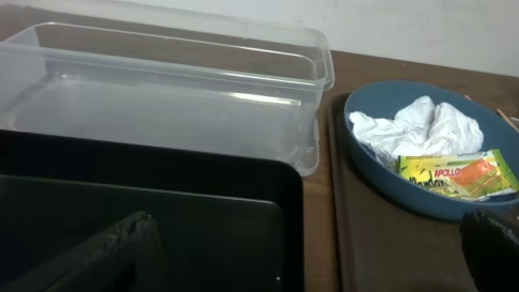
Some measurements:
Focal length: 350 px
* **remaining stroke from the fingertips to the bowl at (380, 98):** 323 millimeters
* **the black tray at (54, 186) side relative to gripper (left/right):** left
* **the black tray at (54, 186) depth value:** 284 millimeters
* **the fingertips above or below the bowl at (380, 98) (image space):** below
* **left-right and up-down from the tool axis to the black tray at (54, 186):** 209 millimeters left, 113 millimeters down
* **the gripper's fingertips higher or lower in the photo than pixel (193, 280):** higher
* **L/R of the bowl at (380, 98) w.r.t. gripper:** right
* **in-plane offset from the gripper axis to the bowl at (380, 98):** 90 millimeters right, 111 millimeters down
